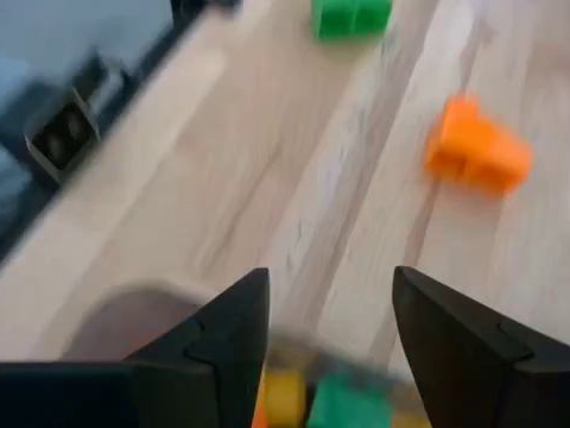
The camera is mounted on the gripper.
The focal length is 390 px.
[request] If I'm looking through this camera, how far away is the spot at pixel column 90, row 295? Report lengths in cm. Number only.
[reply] 22.7
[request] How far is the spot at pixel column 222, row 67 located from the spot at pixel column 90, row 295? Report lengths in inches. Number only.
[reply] 7.7
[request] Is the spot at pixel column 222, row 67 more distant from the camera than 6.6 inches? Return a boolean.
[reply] true
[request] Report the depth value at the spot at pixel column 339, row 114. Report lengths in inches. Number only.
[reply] 11.7
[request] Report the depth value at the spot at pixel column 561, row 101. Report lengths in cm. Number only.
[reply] 32.3
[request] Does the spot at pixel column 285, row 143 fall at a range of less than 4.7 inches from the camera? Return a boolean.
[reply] false
